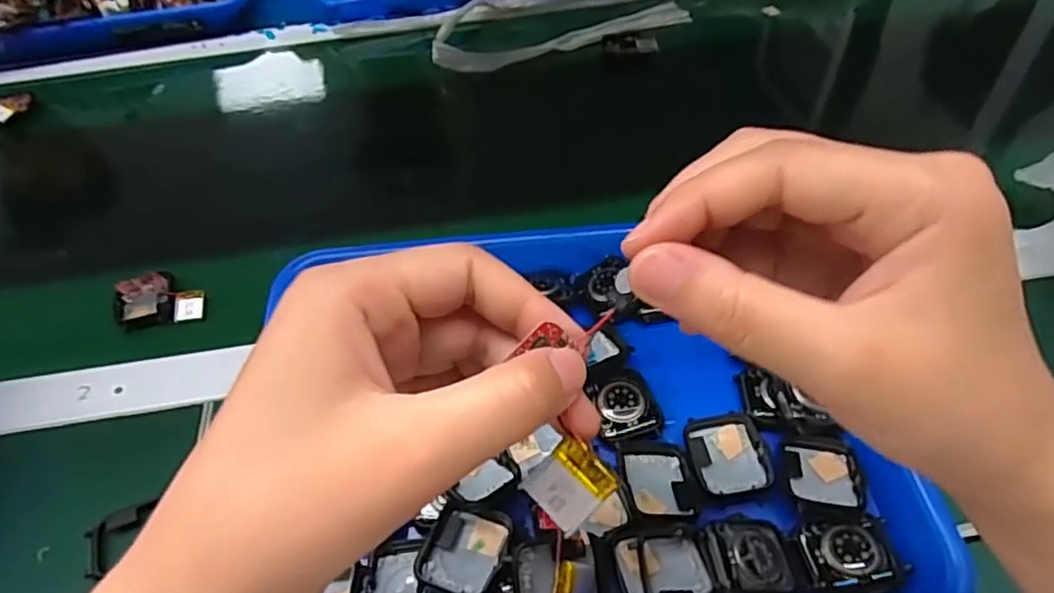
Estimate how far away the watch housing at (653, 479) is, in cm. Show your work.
Endpoints: (624, 485), (693, 485)
True span ≈ 3.4 cm
Span in the image = 693 − 624 = 69 px
Focal length ≈ 670 px
Distance from the camera = focal length × true span / span in the image = 670 × 3.4 / 69 = 33.0 cm
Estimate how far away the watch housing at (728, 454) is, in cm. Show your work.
Endpoints: (720, 415), (735, 495)
True span ≈ 4.0 cm
Span in the image = √((735 − 720)² + (495 − 415)²) = 81 px
Distance from the camera = focal length × true span / span in the image = 670 × 4.0 / 81 = 33.1 cm
